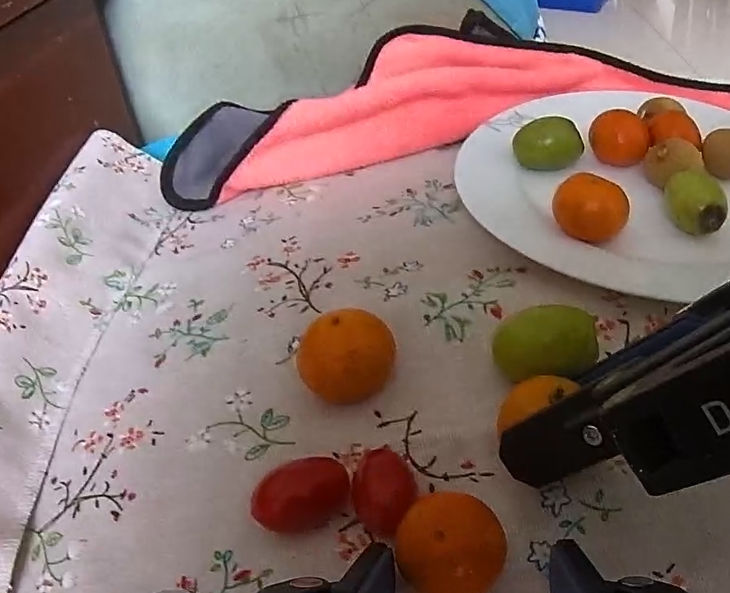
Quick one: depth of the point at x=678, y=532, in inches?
Roughly 6in
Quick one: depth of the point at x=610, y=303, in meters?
Roughly 0.22m
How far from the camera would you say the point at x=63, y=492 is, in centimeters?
Roughly 21cm
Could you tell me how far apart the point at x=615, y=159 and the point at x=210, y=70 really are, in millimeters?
Roughly 311mm
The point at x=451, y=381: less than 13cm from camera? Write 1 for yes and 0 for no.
0
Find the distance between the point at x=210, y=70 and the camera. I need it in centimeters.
Roughly 45cm
